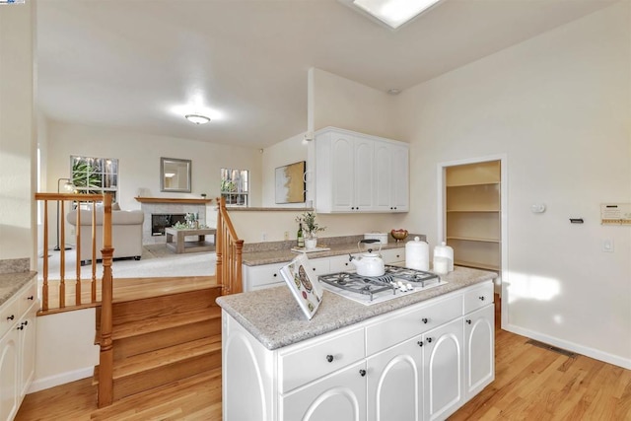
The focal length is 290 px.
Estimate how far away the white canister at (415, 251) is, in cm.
206.4
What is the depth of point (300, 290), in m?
1.327
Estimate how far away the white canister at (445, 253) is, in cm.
209.0
